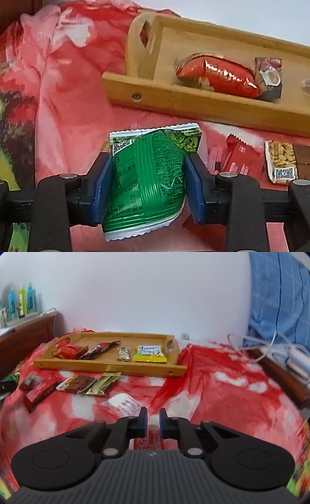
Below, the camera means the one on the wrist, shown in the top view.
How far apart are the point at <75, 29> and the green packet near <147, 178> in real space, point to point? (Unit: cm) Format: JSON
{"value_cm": 41.0}

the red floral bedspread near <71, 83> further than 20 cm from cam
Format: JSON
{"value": true}

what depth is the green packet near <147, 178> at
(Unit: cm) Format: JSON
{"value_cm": 13.4}

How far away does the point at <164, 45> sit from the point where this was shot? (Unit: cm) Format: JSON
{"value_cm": 45.6}

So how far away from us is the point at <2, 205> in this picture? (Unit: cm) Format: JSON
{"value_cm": 8.6}

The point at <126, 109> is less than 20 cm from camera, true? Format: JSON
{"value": false}

